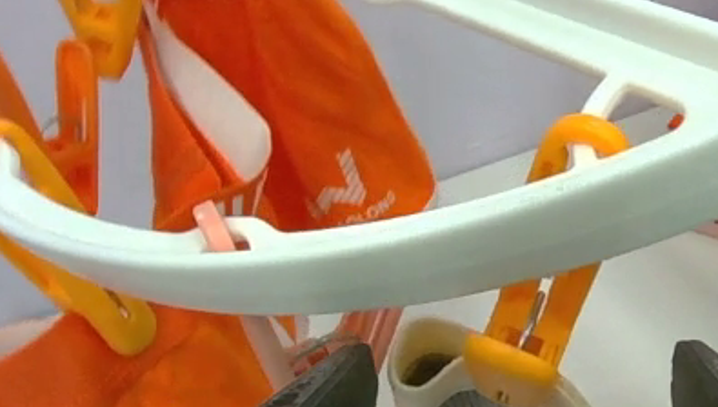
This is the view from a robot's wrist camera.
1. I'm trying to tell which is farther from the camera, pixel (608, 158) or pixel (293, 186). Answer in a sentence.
Pixel (293, 186) is deeper.
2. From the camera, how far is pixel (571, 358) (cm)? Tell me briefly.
57.0 cm from the camera.
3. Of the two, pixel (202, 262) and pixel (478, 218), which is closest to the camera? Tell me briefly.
Pixel (478, 218), by the look of it.
